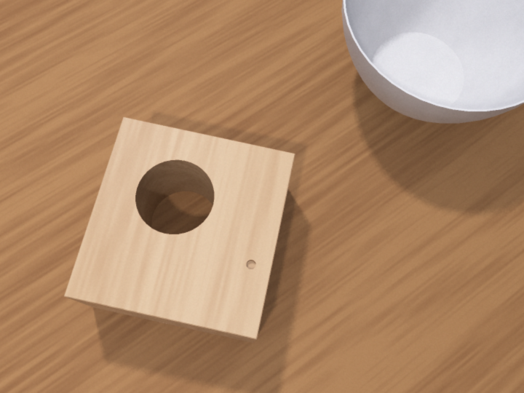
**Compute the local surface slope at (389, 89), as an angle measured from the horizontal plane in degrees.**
82

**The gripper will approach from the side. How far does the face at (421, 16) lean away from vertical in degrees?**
37

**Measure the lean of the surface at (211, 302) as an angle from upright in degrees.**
90

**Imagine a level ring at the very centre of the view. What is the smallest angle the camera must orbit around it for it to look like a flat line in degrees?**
72

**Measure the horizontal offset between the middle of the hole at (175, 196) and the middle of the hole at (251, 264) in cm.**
7

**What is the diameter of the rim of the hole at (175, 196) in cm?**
5

